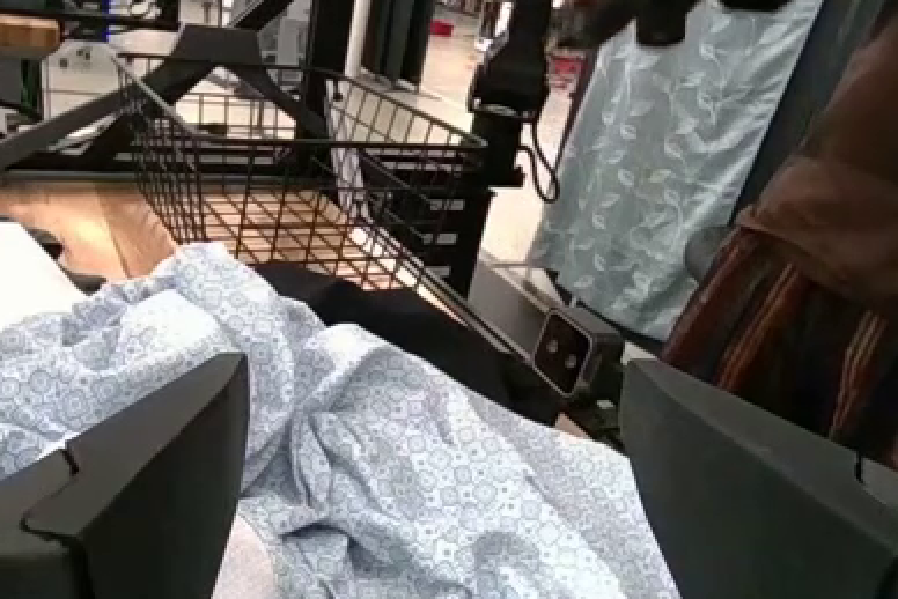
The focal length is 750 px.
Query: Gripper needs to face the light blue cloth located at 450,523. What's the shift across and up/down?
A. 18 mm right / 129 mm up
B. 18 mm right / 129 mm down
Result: B. 18 mm right / 129 mm down
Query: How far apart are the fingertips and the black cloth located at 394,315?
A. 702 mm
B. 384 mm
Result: B. 384 mm
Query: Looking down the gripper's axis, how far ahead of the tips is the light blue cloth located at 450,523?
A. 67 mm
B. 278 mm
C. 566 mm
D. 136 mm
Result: D. 136 mm
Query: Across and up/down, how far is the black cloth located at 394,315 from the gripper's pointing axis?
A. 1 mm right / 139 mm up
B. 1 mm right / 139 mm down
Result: B. 1 mm right / 139 mm down
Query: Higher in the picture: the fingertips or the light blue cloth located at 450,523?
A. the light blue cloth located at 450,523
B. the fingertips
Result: B. the fingertips
